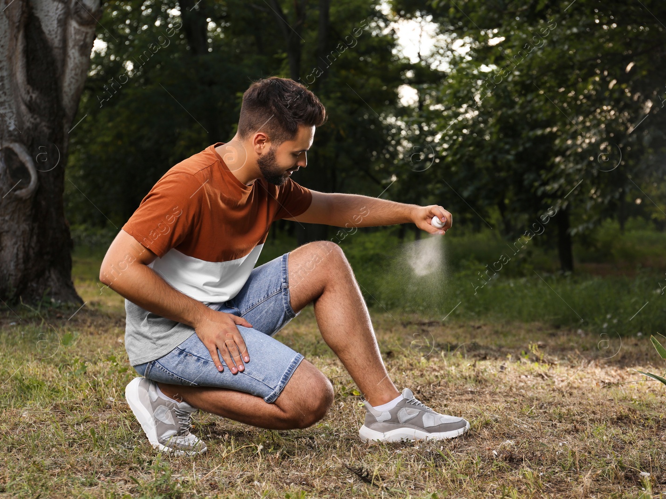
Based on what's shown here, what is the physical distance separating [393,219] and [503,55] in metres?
6.01

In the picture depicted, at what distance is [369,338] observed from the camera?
8.40ft

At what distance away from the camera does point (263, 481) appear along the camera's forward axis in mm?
2153

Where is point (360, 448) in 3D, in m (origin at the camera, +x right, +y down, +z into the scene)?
(0.11, 0.79, 2.51)

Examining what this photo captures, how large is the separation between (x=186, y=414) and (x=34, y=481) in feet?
1.95

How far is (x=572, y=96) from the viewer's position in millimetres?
7899

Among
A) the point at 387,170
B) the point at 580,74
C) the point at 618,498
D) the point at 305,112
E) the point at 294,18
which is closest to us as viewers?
the point at 618,498

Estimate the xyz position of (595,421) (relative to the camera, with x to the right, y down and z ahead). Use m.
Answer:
(1.21, 0.79, 2.93)

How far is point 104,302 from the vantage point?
756 centimetres

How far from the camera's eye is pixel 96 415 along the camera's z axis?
2929mm

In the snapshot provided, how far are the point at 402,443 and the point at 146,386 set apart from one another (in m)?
1.04

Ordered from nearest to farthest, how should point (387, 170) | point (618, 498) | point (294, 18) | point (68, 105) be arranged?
point (618, 498) < point (68, 105) < point (294, 18) < point (387, 170)

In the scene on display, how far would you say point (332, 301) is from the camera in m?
2.55

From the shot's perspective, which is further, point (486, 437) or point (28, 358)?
point (28, 358)

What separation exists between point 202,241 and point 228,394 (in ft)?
1.90

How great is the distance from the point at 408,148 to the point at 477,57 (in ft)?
7.01

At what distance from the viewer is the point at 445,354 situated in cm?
461

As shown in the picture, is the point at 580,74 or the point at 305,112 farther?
the point at 580,74

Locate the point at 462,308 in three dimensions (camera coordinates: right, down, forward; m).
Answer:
(1.47, 0.67, 7.23)

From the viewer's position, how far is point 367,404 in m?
2.60

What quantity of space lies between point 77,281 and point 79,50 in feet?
16.7

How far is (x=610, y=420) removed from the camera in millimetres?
2958
